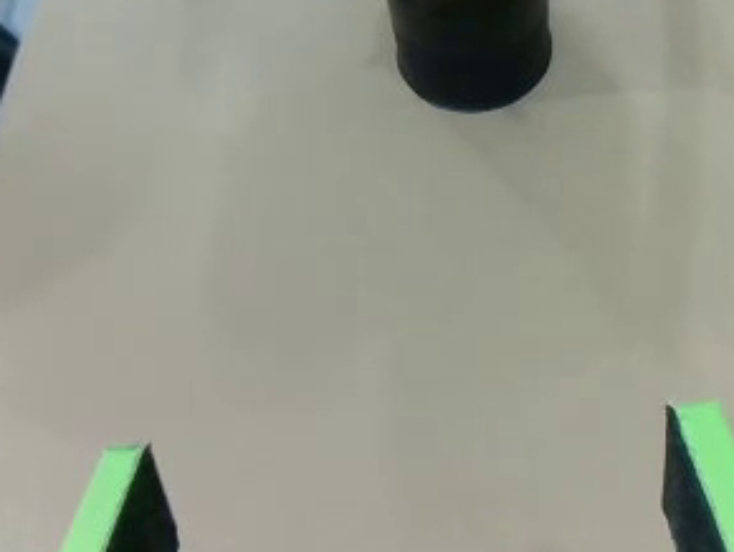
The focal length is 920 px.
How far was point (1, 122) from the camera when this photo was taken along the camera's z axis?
1.671 feet

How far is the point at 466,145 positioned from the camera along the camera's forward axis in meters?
0.45

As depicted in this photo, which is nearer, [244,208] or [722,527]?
[722,527]

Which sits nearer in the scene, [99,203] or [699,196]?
[699,196]

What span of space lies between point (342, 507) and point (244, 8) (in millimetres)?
287

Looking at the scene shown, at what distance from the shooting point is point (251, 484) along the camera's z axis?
40.2 centimetres

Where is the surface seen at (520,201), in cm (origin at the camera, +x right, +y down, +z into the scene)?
(7.3, -3.5, 43.3)

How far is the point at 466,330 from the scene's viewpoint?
1.356ft

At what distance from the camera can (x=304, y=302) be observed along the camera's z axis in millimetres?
433

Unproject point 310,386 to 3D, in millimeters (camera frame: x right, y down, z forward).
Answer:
(-26, 50, 416)

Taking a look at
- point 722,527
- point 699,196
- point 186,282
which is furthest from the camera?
point 186,282

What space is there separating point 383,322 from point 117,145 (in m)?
0.18

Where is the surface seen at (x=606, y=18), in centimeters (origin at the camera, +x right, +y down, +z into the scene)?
(12.8, -13.6, 46.6)

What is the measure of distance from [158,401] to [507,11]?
242 mm

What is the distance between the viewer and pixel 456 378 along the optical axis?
0.41 meters

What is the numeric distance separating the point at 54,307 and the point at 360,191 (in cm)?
16.8

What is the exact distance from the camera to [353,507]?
0.39 metres

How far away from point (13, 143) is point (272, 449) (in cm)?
24.2

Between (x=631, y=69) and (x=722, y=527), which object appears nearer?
(x=722, y=527)

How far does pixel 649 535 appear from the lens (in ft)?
1.19

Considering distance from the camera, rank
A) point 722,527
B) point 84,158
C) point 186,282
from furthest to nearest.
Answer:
point 84,158 → point 186,282 → point 722,527

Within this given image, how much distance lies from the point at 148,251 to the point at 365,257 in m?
0.11

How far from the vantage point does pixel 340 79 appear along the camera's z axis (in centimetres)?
47.9
